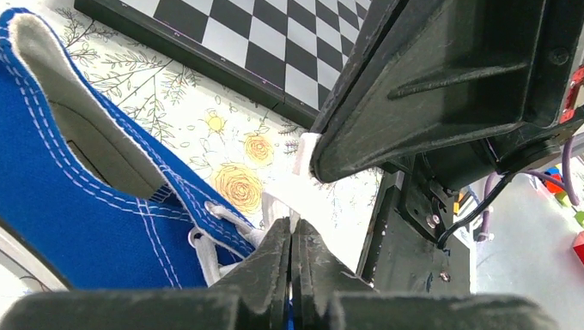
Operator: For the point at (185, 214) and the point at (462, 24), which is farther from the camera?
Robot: The point at (185, 214)
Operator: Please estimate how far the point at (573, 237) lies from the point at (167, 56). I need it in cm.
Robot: ~74.0 cm
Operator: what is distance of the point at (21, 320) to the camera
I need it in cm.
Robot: ~3.2 cm
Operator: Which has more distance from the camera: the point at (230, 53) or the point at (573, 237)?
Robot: The point at (573, 237)
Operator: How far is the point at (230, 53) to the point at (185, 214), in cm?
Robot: ~17.0 cm
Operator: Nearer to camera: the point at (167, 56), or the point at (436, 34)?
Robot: The point at (436, 34)
